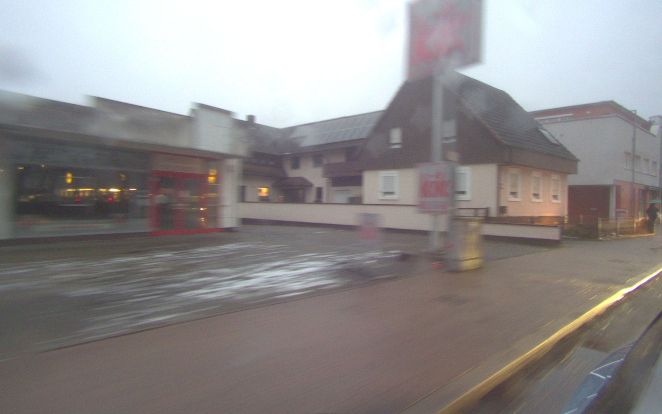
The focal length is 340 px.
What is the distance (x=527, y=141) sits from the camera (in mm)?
17148

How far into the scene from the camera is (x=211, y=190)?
16269 millimetres

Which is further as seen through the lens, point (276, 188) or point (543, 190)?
point (276, 188)

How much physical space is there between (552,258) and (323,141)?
20651 millimetres

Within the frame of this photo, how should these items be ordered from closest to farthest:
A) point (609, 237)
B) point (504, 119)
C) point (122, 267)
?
point (122, 267) < point (609, 237) < point (504, 119)

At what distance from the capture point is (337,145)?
87.4 ft

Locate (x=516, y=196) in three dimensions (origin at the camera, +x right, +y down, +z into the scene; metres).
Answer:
(9.77, -0.34, 17.59)

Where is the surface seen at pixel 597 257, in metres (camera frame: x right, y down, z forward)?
(7.58, 1.46, 9.57)

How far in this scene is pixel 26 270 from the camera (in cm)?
660

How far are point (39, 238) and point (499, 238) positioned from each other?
1537cm

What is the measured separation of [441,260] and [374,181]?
13.3m

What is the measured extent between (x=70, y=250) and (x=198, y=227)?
4968 millimetres

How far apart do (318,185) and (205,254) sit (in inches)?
816

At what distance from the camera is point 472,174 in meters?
17.1

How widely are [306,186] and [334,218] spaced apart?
1207cm

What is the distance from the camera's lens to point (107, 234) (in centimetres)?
1138

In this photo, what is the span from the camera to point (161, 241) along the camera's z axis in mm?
11570

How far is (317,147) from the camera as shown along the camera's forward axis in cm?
2809

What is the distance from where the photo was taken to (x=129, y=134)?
1043 centimetres

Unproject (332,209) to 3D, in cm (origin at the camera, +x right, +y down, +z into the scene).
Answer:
(33, 34, 1866)

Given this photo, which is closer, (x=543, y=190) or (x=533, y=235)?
(x=533, y=235)

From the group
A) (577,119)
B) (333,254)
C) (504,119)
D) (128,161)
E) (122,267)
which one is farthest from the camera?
(577,119)
